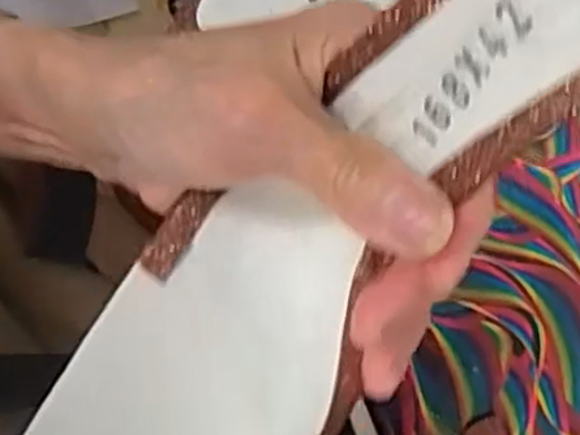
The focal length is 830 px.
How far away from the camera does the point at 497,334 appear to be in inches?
13.28

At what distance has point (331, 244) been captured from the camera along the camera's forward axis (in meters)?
0.255

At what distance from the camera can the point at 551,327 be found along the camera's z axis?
1.098ft

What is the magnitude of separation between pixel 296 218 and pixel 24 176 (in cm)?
25.9

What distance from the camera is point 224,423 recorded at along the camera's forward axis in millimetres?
253

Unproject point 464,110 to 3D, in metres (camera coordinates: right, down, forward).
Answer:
(0.045, -0.027, 0.205)

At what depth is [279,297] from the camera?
0.258 m

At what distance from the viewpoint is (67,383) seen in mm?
257

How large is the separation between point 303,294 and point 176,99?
0.072 metres

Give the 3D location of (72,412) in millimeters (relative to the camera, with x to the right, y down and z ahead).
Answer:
(-62, 56, 255)

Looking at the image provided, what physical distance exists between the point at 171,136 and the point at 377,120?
0.055 meters

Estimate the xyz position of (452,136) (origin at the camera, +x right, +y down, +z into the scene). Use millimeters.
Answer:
(42, -21, 209)

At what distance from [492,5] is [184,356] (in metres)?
0.138

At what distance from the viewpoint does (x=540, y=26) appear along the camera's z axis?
0.627 feet

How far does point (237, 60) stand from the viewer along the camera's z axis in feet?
0.744

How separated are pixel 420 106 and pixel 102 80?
0.309ft

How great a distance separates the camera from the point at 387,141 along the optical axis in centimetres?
22.2
